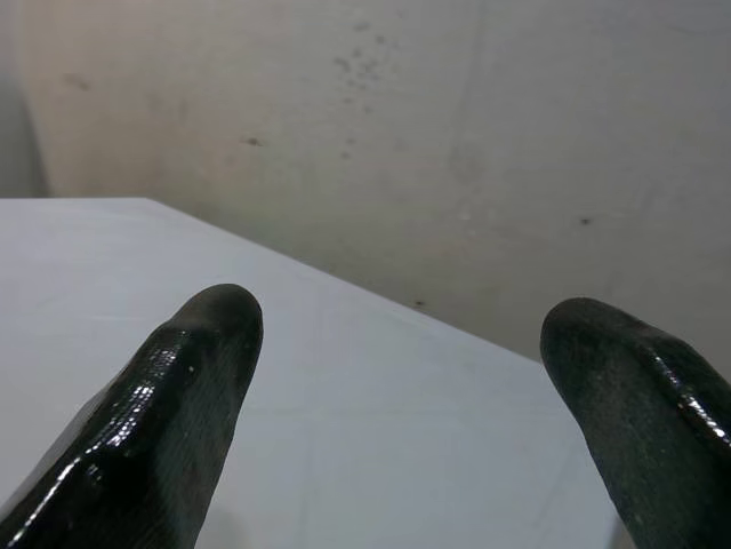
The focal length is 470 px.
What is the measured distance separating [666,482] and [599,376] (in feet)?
0.066

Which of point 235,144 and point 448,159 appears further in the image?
point 235,144

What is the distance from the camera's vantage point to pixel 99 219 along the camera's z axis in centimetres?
77.6

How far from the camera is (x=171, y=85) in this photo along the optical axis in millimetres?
931

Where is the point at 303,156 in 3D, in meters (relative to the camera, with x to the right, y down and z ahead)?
(-0.121, -0.213, 0.813)

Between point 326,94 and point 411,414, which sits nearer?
point 411,414

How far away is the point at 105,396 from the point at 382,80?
0.750 metres

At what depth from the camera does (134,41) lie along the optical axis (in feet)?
3.191

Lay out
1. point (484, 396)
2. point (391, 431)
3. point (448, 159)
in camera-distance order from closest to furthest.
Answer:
1. point (391, 431)
2. point (484, 396)
3. point (448, 159)

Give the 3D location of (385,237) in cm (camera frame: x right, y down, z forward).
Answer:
(2.3, -6.8, 79.2)

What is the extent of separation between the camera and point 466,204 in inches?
27.25

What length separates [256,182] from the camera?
2.830ft

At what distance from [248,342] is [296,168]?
0.766 m

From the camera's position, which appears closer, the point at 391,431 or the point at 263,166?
the point at 391,431

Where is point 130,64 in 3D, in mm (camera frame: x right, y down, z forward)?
(-526, -463, 990)

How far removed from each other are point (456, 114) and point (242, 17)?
1.488 feet

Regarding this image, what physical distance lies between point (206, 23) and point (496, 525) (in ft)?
3.098

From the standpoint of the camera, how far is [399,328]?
453 millimetres

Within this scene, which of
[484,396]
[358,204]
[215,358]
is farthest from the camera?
[358,204]

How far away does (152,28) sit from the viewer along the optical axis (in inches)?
36.79

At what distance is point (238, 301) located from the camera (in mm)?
93

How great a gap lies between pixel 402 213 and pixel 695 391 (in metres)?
0.718

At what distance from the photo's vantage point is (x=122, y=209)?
773mm
